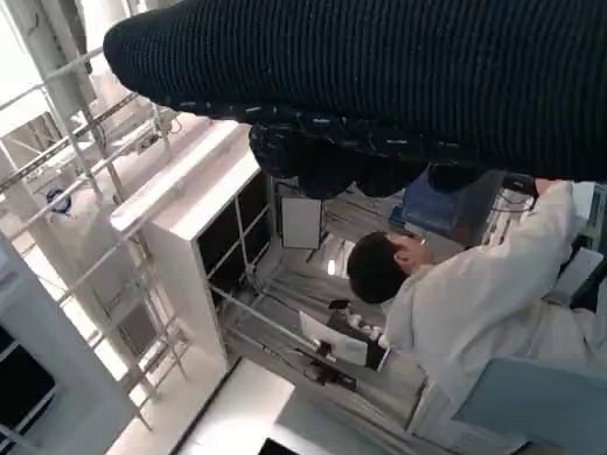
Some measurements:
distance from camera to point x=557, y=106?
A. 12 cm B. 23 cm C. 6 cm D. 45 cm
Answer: C.
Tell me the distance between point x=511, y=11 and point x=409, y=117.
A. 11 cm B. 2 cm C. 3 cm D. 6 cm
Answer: B.
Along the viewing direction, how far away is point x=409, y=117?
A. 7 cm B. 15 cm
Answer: A.
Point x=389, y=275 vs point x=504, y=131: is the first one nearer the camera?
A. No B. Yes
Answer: A.
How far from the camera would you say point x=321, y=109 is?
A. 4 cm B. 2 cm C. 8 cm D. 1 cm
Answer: C.
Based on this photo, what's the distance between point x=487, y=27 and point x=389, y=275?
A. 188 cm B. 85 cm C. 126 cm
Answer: C.
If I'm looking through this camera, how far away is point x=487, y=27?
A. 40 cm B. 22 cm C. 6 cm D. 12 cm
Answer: C.
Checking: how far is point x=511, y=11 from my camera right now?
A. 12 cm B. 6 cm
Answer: B.
